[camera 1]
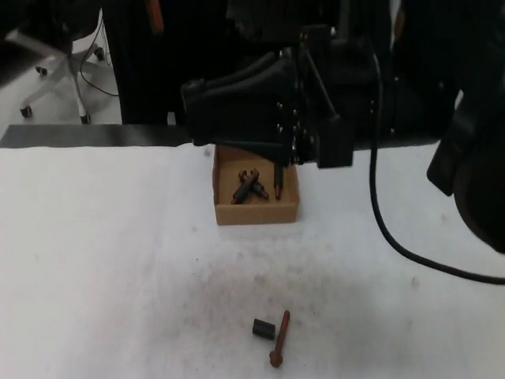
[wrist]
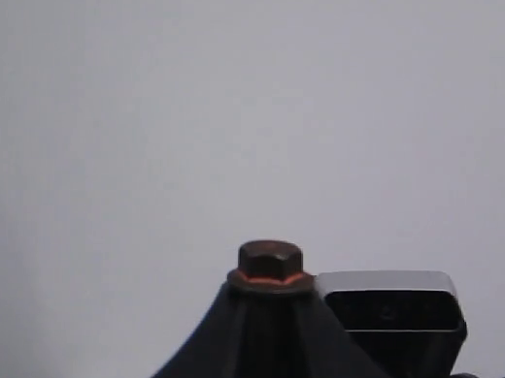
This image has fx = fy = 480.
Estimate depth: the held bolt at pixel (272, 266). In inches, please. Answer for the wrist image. 4.4 inches.
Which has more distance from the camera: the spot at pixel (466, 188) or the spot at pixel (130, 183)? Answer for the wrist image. The spot at pixel (130, 183).
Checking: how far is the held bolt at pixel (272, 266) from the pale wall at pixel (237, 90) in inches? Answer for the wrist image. 23.4 inches.
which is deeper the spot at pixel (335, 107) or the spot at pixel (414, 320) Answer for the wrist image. The spot at pixel (335, 107).
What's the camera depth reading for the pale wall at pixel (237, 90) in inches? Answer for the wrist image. 26.9 inches.
